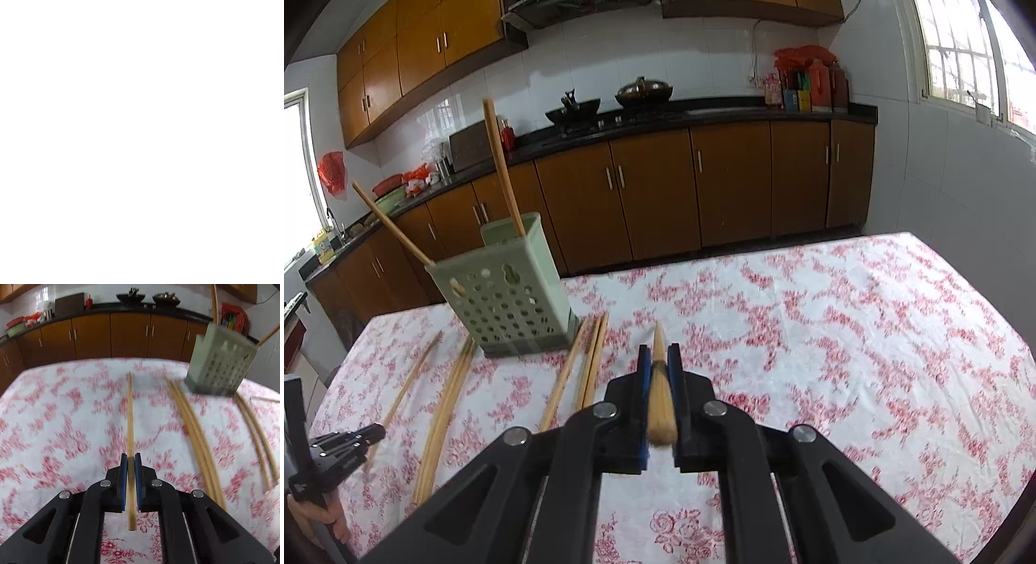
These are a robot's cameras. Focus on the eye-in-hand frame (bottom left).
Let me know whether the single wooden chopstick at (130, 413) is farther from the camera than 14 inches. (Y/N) N.
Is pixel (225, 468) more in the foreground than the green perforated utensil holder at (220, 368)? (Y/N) Y.
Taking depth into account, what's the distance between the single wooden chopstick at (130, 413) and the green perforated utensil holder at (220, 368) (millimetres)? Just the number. 184
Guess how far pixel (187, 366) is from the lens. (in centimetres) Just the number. 31.5
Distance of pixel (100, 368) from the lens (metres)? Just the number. 0.266
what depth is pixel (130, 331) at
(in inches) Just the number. 40.6
